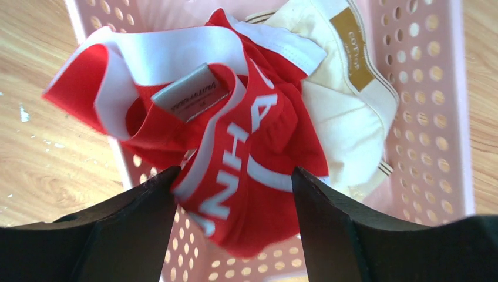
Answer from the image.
In the approach direction, what's the distance between the fingertips and the pink basket @ column 434, row 88?
A: 23 mm B: 45 mm
B
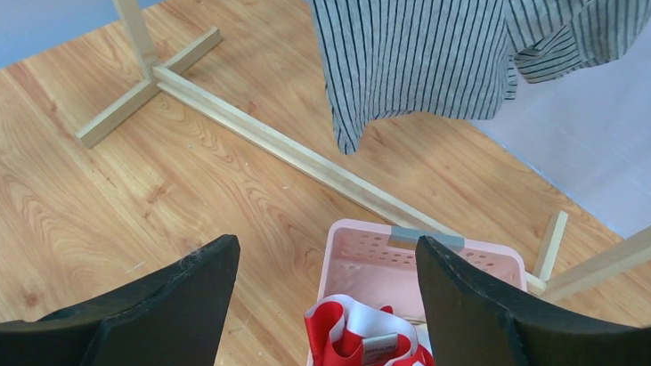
In the approach direction, what's the distance between the fingertips and the pink basket @ column 365, row 265?
A: 236 mm B: 156 mm
B
